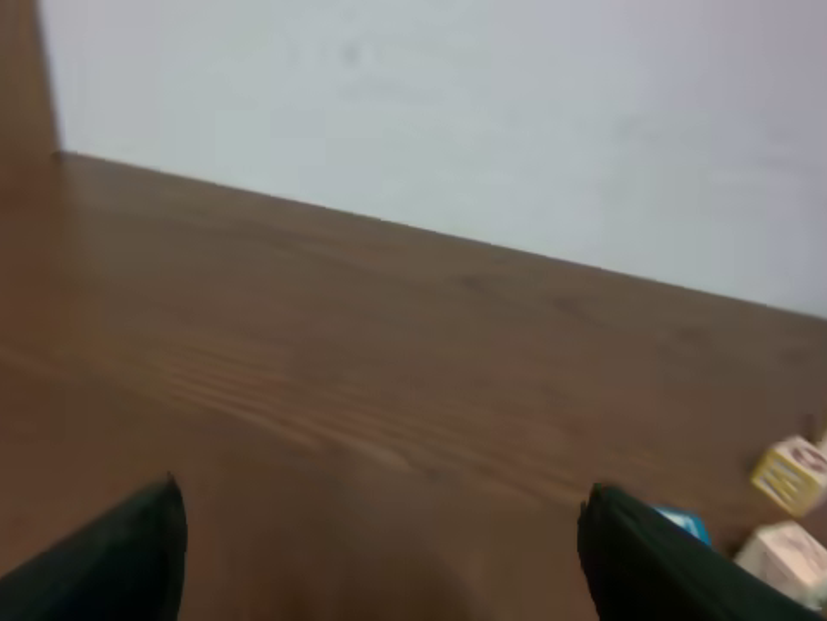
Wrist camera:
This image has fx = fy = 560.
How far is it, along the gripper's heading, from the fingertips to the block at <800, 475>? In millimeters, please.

179 millimetres.

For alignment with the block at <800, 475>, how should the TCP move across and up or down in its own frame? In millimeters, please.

Right: 244 millimetres and down: 157 millimetres.

